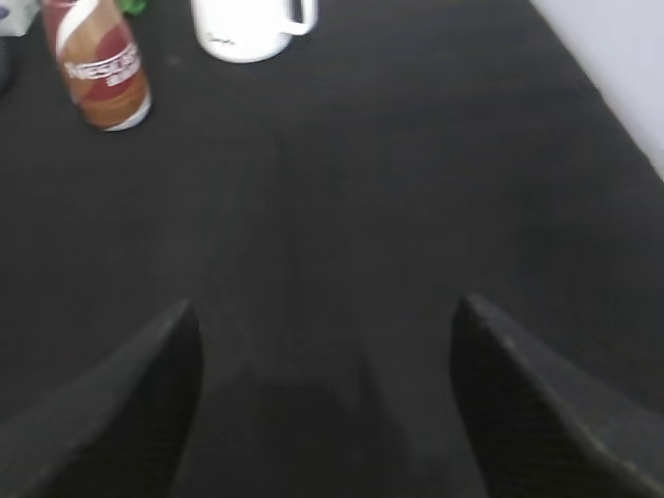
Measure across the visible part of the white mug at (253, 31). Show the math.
Physical span ≈ 9.4 cm
Endpoints: (196, 31), (308, 31)
Span in the image = 308 - 196 = 112 px
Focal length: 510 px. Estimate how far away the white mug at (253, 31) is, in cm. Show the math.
Distance = focal length * physical span / span in the image = 510 * 9.4 / 112 = 42.8 cm
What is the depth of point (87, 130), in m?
0.398
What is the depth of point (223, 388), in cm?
27.5
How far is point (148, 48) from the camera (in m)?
0.463
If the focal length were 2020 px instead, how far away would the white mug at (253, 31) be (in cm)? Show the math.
Distance = focal length * physical span / span in the image = 2020 * 9.4 / 112 = 169.5 cm
